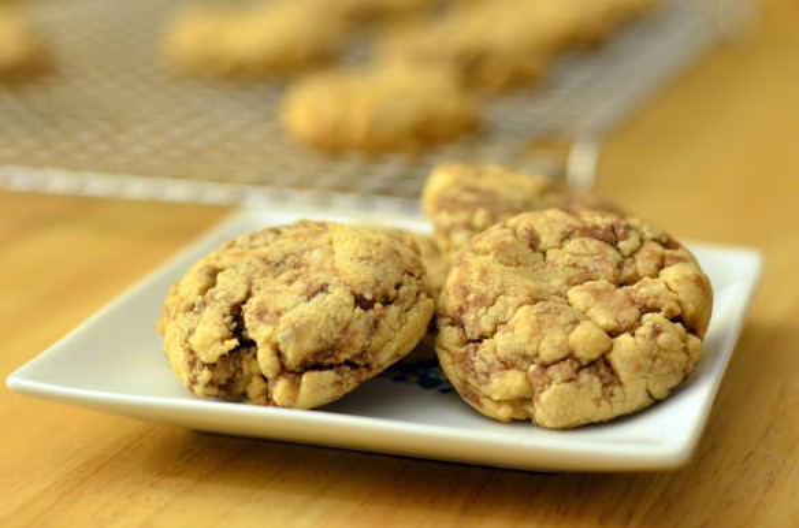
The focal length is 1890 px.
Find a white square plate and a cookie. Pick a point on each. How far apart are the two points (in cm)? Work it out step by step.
White square plate: pixel (385, 400), depth ≈ 46.2 cm
Cookie: pixel (572, 316), depth ≈ 44.3 cm
Offset in the image plane ≈ 4.9 cm
Depth offset = 46.2 − 44.3 = 1.9 cm
Distance = √(offset in the image plane² + depth offset²) = √(4.9² + 1.9²) = 5.3 cm
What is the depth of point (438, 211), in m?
0.520
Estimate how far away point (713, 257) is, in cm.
53.9
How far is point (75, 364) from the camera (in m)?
0.469
